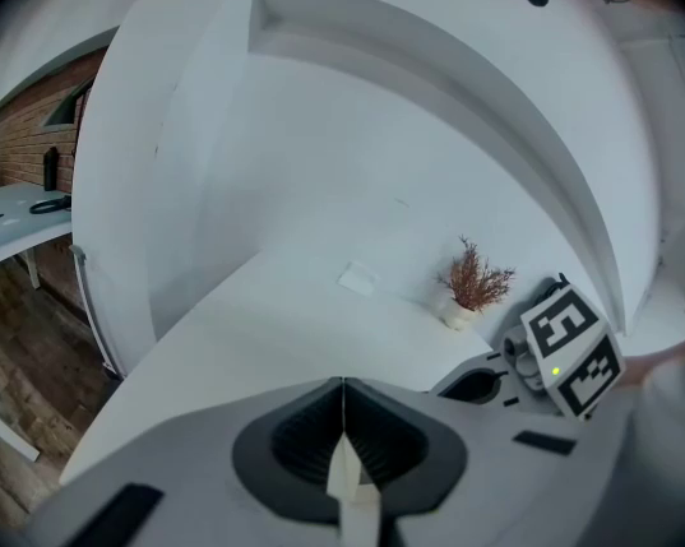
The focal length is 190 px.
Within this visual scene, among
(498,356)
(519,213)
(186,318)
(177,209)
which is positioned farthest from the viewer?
(519,213)

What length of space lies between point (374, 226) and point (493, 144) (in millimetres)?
501

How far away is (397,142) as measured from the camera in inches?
18.55

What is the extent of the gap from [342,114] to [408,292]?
0.580 metres

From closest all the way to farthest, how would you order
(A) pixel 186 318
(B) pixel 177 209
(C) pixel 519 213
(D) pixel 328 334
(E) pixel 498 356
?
(E) pixel 498 356, (A) pixel 186 318, (D) pixel 328 334, (B) pixel 177 209, (C) pixel 519 213

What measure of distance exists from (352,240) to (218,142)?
48.2cm

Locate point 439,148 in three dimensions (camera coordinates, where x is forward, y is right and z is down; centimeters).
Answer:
(47.9, 28.2, -37.3)

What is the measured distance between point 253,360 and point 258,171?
1.590 feet

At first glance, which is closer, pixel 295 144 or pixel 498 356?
pixel 498 356

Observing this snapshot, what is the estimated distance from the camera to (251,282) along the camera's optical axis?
1.241 feet

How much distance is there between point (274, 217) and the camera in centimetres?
52.5

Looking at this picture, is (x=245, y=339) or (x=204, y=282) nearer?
(x=245, y=339)

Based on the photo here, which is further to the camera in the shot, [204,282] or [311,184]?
[204,282]

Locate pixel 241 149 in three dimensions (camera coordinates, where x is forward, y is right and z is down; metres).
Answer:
(0.450, -0.276, -0.343)

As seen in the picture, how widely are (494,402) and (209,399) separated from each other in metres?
0.265

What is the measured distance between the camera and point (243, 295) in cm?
32.7

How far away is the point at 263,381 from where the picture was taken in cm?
19.2

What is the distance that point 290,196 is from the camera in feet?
1.669

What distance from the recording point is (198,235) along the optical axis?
0.516 metres

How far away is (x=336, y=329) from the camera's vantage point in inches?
13.46

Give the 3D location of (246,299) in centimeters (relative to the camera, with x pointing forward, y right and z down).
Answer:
(32.2, -17.1, 4.4)

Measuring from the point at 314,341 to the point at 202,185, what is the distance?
542 mm

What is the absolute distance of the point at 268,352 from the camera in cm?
23.5
